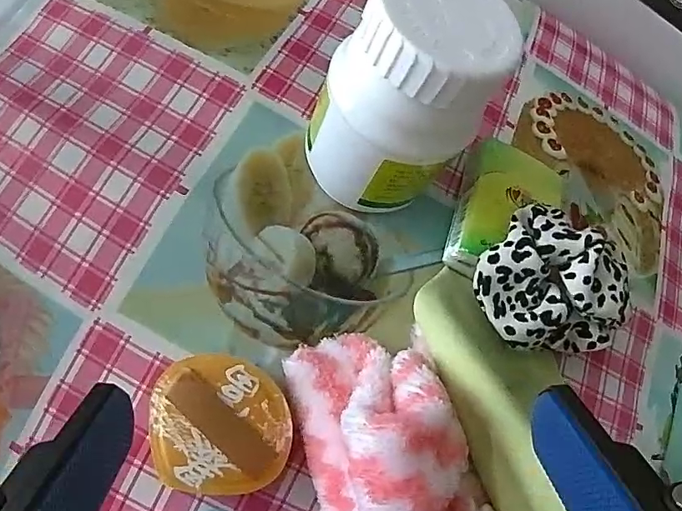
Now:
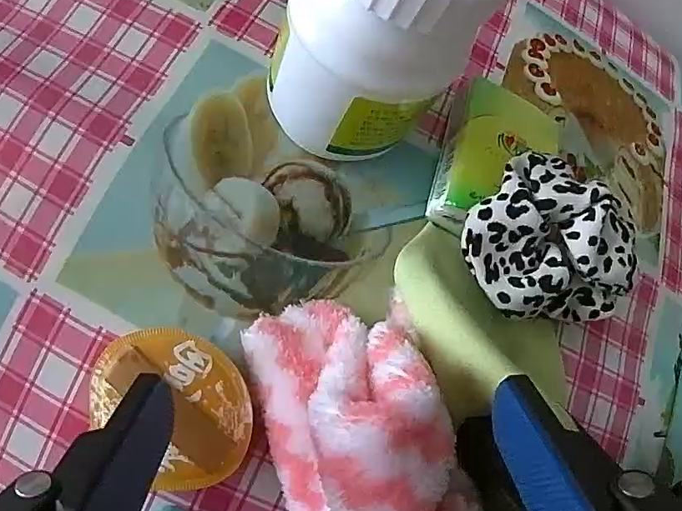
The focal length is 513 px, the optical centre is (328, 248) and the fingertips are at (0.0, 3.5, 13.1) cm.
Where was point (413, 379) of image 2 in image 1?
[428, 395]
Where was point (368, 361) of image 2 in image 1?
[392, 383]
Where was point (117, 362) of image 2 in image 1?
[176, 382]
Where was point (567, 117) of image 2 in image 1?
[571, 169]
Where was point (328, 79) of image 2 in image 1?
[361, 144]
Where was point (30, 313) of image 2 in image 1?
[93, 339]
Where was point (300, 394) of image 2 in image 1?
[334, 413]
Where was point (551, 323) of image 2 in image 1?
[553, 353]
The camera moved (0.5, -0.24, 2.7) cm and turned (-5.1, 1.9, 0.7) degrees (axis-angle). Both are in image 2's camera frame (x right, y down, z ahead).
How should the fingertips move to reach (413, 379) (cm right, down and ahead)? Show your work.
Same point in image 1: (428, 395)
Lens distortion: too large to triangulate
Depth ≈ 12.1 cm
Right of the camera = (x − centre x) × depth ÷ focal length = (413 − 328) × 12.1 ÷ 513 = 2.0 cm
Down from the camera = (y − centre y) × depth ÷ focal length = (379 − 248) × 12.1 ÷ 513 = 3.1 cm
Offset = (right, down, depth) − fingertips = (2.0, 3.1, 12.1) − (0.0, 3.5, 13.1) = (2.0, -0.4, -1.0) cm
Between the fingers? maybe
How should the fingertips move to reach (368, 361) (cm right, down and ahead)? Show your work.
Same point in image 1: (392, 383)
Lens distortion: too large to triangulate
Depth ≈ 13.8 cm
Right of the camera = (x − centre x) × depth ÷ focal length = (368 − 328) × 13.8 ÷ 513 = 1.1 cm
Down from the camera = (y − centre y) × depth ÷ focal length = (361 − 248) × 13.8 ÷ 513 = 3.0 cm
Offset = (right, down, depth) − fingertips = (1.1, 3.0, 13.8) − (0.0, 3.5, 13.1) = (1.1, -0.5, 0.7) cm
Between the fingers? maybe
